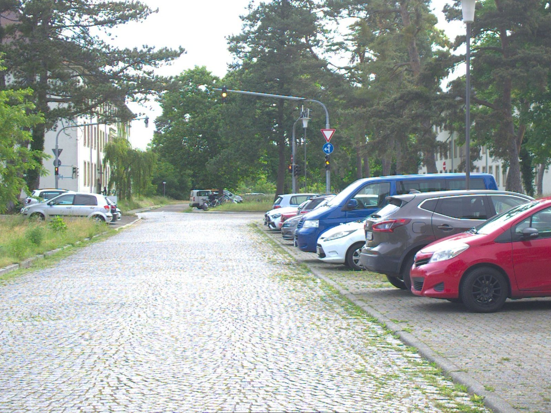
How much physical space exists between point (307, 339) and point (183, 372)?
2.69 metres

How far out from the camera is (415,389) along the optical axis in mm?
9468

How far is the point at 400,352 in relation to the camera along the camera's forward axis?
11.7m

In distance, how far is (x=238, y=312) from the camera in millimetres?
14863

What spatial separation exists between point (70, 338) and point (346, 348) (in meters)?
2.88

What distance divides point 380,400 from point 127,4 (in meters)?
64.8

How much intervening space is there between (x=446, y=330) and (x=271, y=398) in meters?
5.05

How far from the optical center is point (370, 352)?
11667 mm

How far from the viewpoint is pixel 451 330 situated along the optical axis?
13.5 meters

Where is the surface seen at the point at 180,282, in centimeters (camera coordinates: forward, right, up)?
(1967, -159, -126)

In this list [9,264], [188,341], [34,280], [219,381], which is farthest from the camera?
[9,264]

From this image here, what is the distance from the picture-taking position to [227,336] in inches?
484

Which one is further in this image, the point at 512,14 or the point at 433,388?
the point at 512,14

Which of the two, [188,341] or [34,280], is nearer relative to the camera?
[188,341]

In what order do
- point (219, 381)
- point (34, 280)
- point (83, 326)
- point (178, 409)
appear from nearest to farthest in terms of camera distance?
point (178, 409)
point (219, 381)
point (83, 326)
point (34, 280)

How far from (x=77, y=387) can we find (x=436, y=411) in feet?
9.05

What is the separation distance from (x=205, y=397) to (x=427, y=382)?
2.26 meters

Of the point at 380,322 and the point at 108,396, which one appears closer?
the point at 108,396

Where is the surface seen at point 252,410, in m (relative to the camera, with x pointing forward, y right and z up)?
(8.20, -0.16, -1.41)

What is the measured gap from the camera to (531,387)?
9525mm

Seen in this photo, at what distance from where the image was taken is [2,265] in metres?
23.0

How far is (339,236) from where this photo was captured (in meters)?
24.3

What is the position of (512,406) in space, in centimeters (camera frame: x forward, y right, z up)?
(869, 174, -146)
